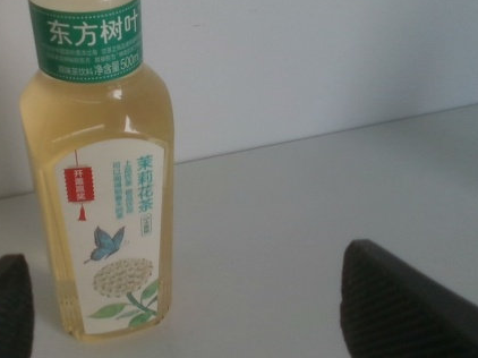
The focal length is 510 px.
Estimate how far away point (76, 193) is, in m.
0.20
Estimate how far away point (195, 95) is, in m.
0.35
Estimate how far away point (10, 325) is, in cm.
10.4
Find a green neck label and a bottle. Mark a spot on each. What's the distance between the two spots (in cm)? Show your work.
Green neck label: pixel (88, 44), depth ≈ 17.4 cm
Bottle: pixel (96, 110), depth ≈ 18.4 cm
Gap across the image ≈ 2.1 cm
Depth gap = 18.4 − 17.4 = 1.0 cm
Distance = √(gap across the image² + depth gap²) = √(2.1² + 1.0²) = 2.3 cm
